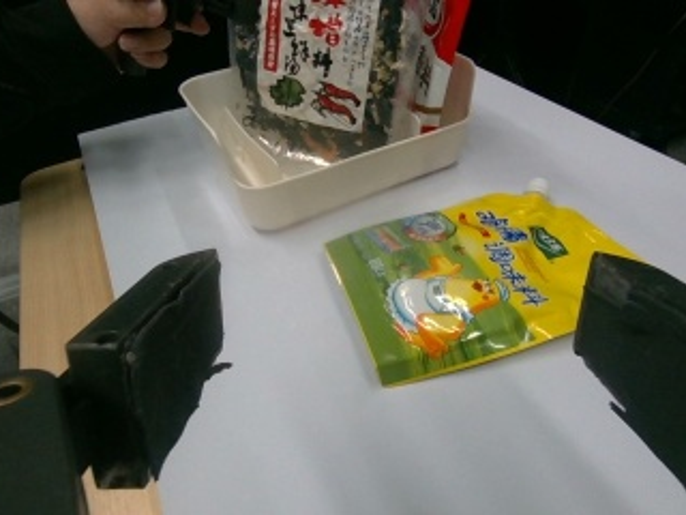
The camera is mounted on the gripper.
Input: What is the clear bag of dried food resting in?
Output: The clear bag is resting in the cream tray.
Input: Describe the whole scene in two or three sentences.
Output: A white tabletop holds a yellow and green spouted pouch with a cartoon chicken on it, and behind it a cream tray with a clear bag of dried food and a red package. Black gripper fingers reach in from the left and right edges. Part of a person's hand is visible at the top left.
Input: Compute the norm of the vector from the pouch located at (468, 280) to the tub located at (329, 183). (in inches) Answer in a sentence.
Output: The distance from the pouch located at (468, 280) to the tub located at (329, 183) is 5.5 inches.
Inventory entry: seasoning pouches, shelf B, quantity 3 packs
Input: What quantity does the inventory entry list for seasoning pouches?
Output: The entry lists a quantity of 3 packs.
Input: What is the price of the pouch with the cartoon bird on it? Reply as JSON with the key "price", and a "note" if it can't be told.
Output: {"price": null, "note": "The price can't be told from the photo."}
Input: Out of the tub located at (329, 183) and the surface at (676, 89), which one is the farther away? Answer in a sentence.
Output: Of the two, the tub located at (329, 183) and the surface at (676, 89), the farther is the surface at (676, 89).
Input: At what distance from the camera does the pouch located at (468, 280) appear, in inches? Answer in a sentence.
Output: The scene depth at the pouch located at (468, 280) is 12.1 inches.
